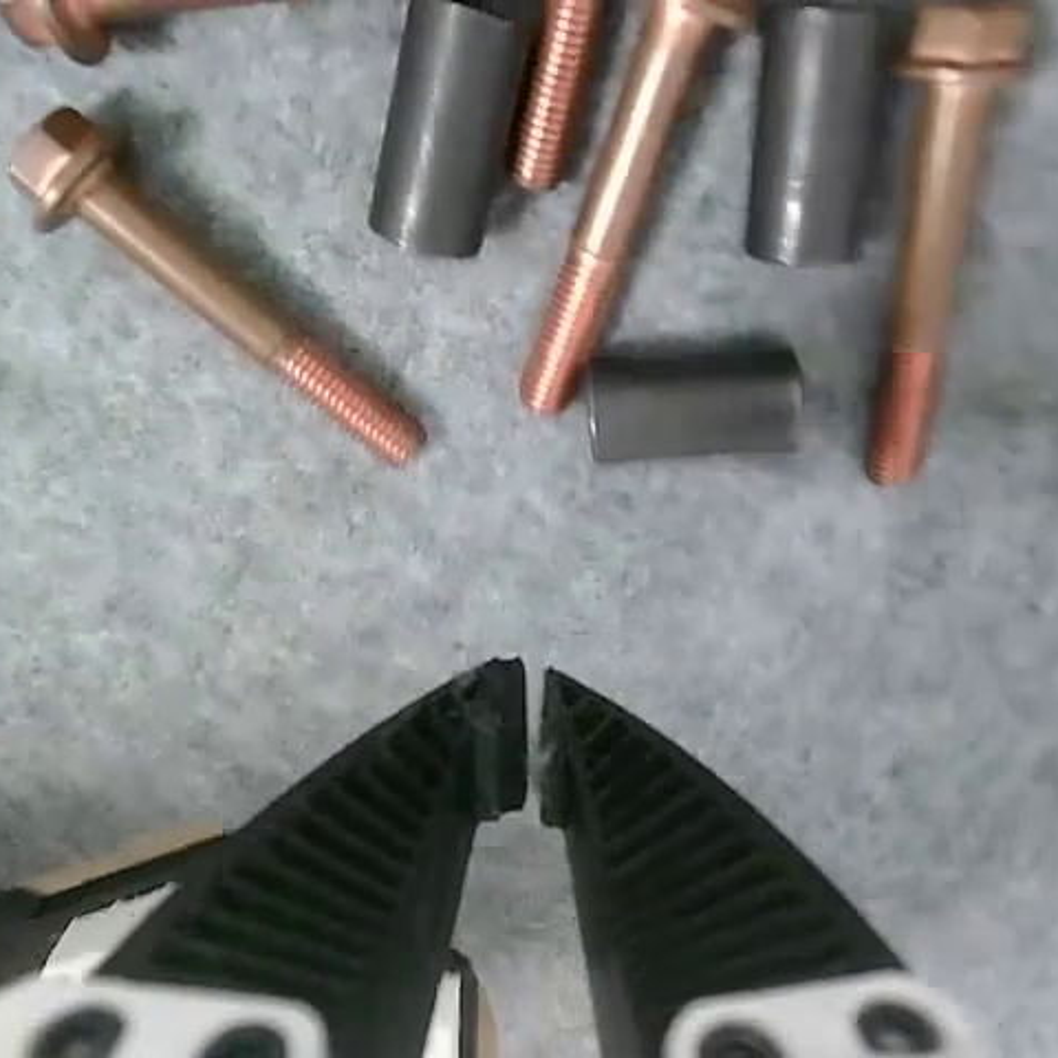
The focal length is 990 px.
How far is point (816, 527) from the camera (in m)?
0.187
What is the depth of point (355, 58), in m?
0.153
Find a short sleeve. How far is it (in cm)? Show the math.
Pixel: (697, 402)
Edge pixels: (590, 403), (803, 392)
Size in the image = √((803 - 590)² + (403 - 392)²) = 213 px
Real size ≈ 3.5 cm
Distance = focal length × real size / size in the image = 990 × 3.5 / 213 = 16.3 cm
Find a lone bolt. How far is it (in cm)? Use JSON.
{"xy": [203, 274], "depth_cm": 15.9}
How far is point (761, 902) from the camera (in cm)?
9.0
